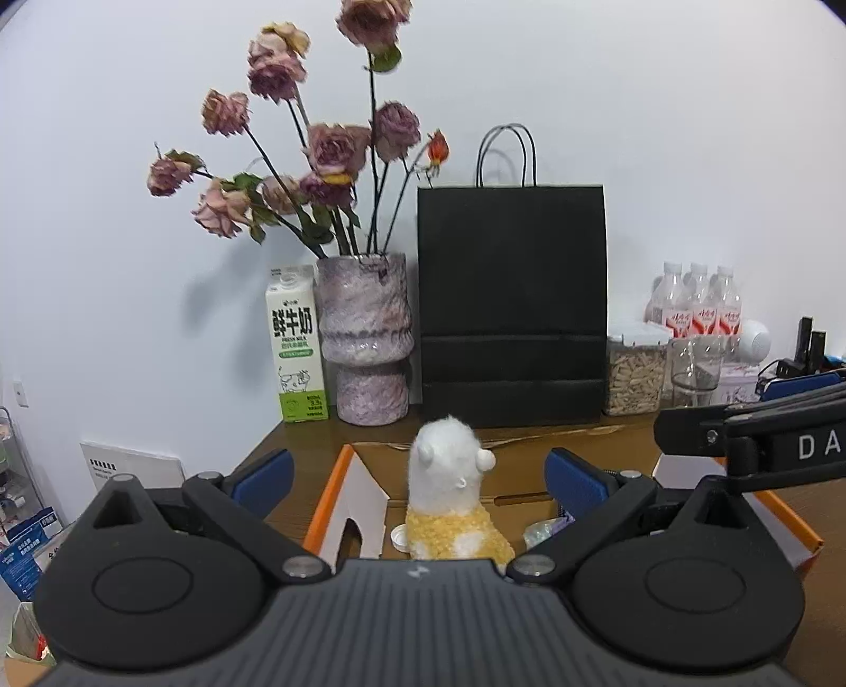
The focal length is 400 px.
the black paper bag at pixel 511,307 measured width ... 25.3 cm
3D dist the black paper bag at pixel 511,307 to the milk carton at pixel 296,349 ... 31.0 cm
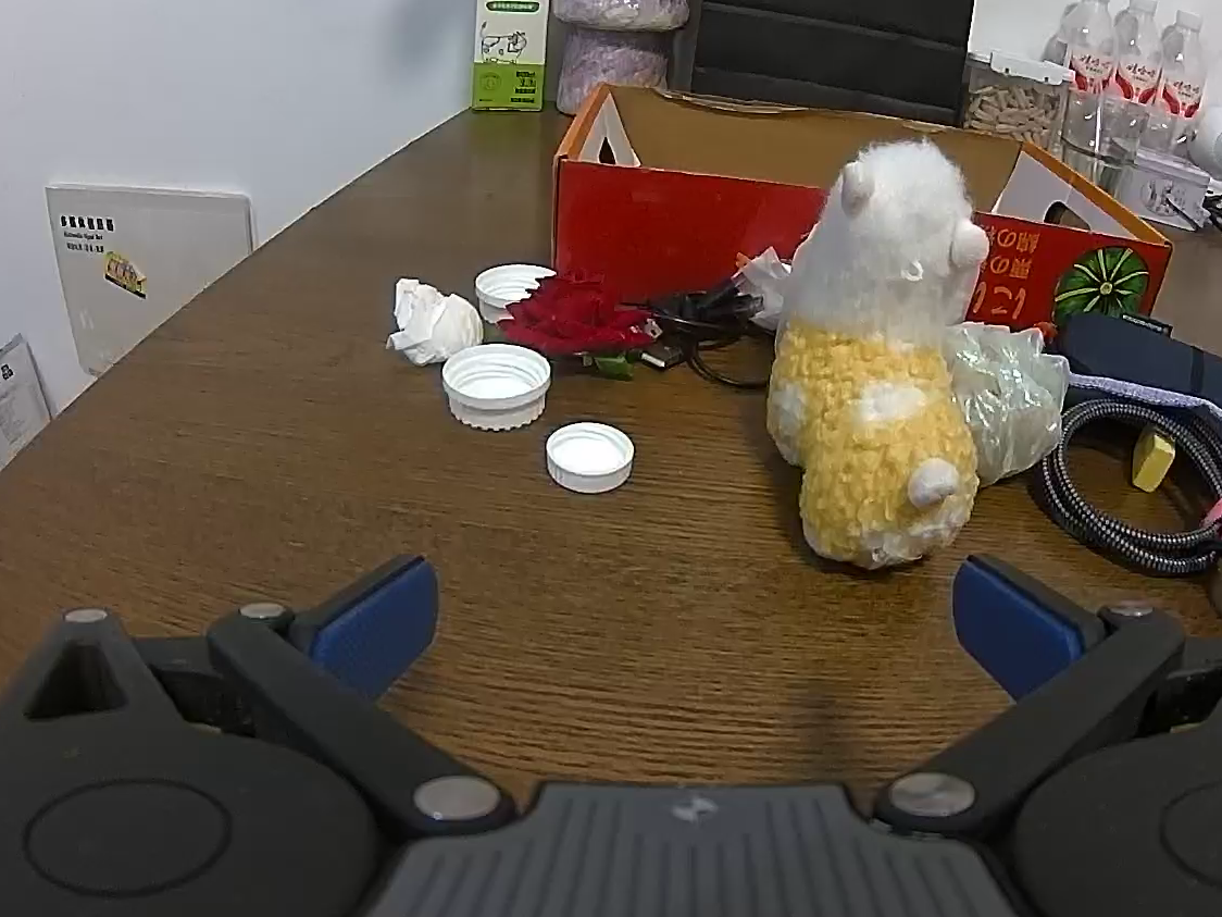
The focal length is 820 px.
3D dist the milk carton at pixel 514,9 to the crumpled tissue at pixel 433,324 ... 52.7 cm
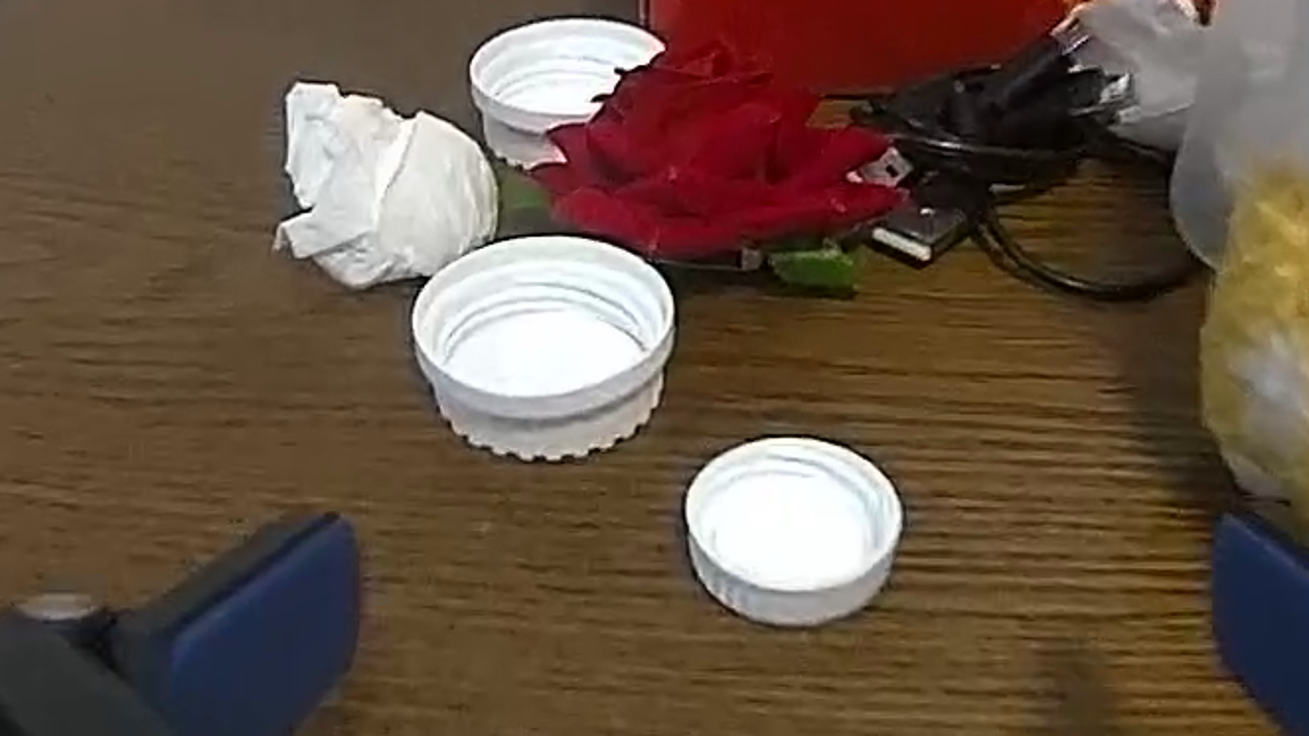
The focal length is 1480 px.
3D dist the white cap at pixel 794,527 to the wooden table at pixel 14,340 ... 14.9 cm
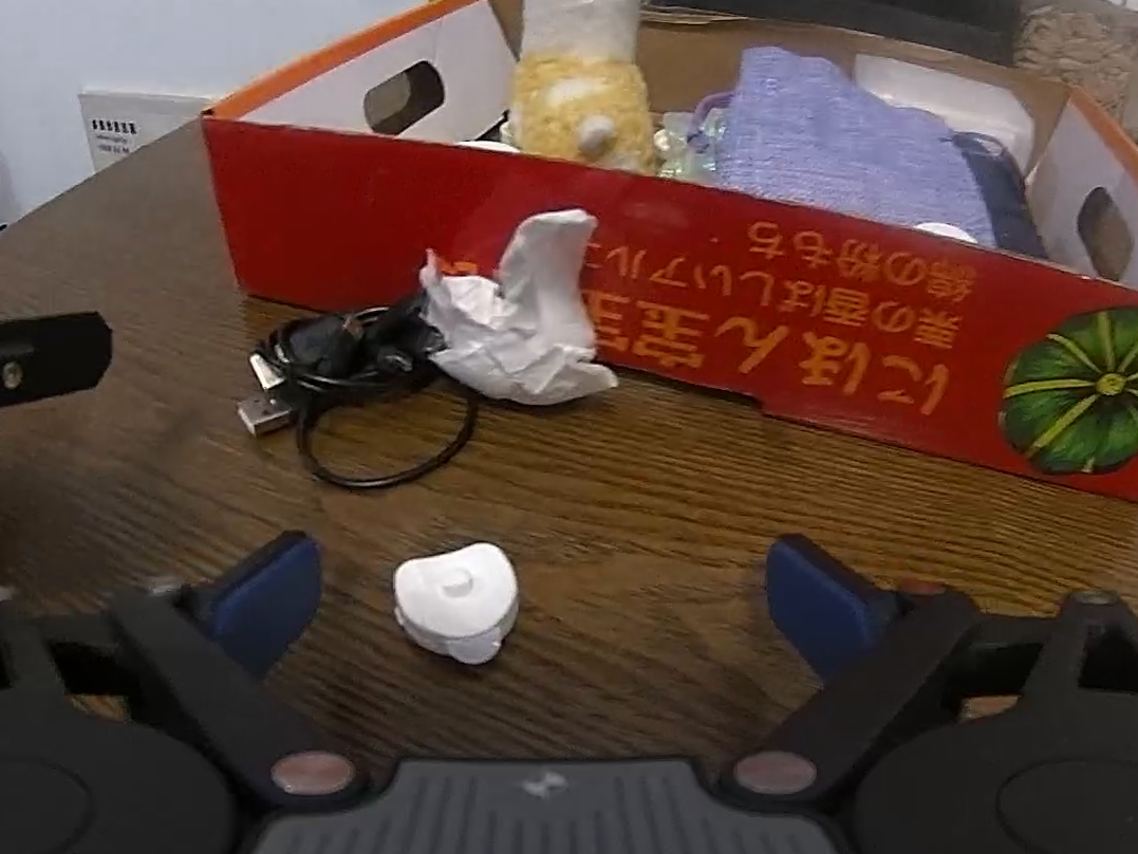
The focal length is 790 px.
3D dist the small white rounded case at pixel 456,597 to the wooden table at pixel 652,544 ... 5.6 cm
